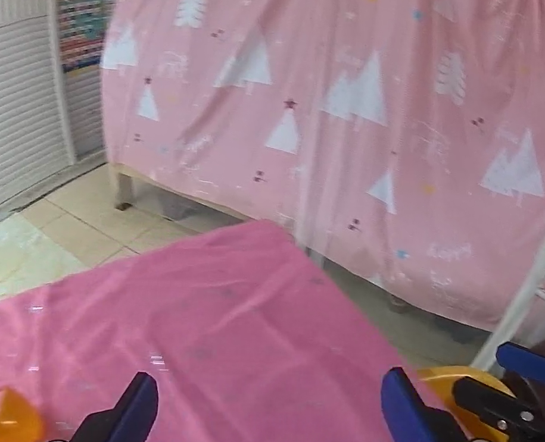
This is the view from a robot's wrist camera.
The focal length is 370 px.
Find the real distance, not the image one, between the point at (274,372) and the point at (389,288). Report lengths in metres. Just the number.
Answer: 0.912
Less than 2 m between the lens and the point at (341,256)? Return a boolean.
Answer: True
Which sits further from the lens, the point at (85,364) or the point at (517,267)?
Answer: point at (517,267)
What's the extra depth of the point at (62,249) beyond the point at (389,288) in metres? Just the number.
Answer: 0.383
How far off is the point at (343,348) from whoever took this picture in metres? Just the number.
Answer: 0.255
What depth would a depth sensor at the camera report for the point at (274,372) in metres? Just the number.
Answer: 0.234
